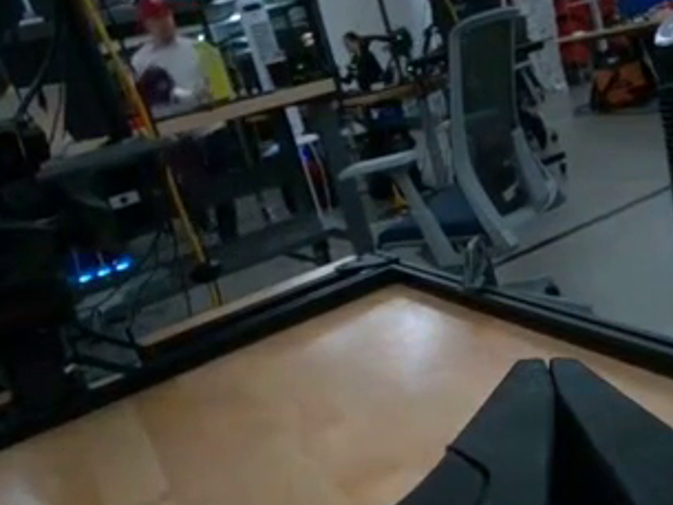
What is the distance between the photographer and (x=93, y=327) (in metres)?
0.86

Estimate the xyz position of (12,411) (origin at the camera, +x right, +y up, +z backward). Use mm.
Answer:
(-295, -149, -736)

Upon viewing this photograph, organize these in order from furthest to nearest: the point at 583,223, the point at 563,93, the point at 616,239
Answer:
1. the point at 563,93
2. the point at 583,223
3. the point at 616,239

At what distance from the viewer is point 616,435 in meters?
0.07

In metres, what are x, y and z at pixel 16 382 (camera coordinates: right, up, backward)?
(-0.284, -0.119, -0.718)

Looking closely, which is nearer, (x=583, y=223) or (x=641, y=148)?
(x=583, y=223)

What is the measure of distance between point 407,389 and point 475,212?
1.64m

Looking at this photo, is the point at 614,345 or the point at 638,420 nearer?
the point at 638,420

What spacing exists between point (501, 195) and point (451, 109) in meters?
0.33

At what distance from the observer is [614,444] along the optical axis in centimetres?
7.1

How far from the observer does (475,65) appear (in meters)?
2.08

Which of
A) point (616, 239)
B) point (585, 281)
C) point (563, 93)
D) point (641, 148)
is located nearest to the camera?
point (585, 281)

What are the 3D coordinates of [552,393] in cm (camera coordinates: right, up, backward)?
(2.7, -1.8, -8.7)

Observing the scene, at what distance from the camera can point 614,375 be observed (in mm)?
477

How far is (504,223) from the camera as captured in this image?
2.15 metres

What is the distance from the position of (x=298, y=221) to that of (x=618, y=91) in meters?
3.79

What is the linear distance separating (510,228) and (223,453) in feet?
5.71

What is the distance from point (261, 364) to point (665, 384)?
394mm

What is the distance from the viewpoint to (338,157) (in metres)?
3.03

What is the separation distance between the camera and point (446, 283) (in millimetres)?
730

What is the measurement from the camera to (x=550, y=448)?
0.07 metres

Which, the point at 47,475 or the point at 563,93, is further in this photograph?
the point at 563,93

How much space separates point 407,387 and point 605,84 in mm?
6000
